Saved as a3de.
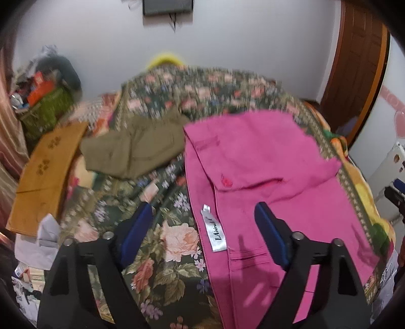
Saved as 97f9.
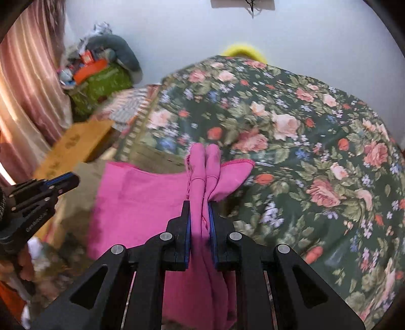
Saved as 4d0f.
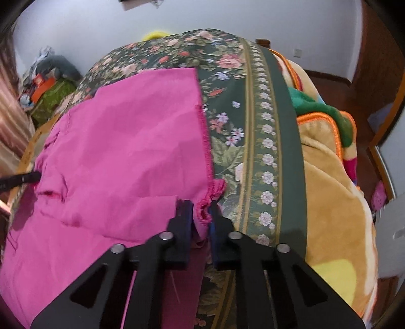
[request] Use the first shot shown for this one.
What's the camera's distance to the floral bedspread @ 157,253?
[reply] roughly 0.165 m
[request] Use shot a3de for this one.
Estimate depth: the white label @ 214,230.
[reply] roughly 0.168 m
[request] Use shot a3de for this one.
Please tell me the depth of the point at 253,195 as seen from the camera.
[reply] roughly 0.232 m
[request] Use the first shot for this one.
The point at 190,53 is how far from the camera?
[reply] roughly 1.147 m
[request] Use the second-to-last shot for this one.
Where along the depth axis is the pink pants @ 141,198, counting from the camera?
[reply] roughly 0.203 m
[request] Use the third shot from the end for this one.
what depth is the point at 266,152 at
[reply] roughly 0.297 m
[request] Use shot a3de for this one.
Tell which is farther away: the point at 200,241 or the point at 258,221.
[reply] the point at 200,241
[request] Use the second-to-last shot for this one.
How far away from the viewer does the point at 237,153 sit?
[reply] roughly 0.253 m
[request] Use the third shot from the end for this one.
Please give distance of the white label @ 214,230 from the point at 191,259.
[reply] roughly 0.046 m
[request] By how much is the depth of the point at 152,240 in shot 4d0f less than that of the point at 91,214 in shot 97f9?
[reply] 0.147 m
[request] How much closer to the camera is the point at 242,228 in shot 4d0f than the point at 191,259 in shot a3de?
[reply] 0.050 m
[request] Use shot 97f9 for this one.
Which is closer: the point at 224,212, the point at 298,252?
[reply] the point at 298,252
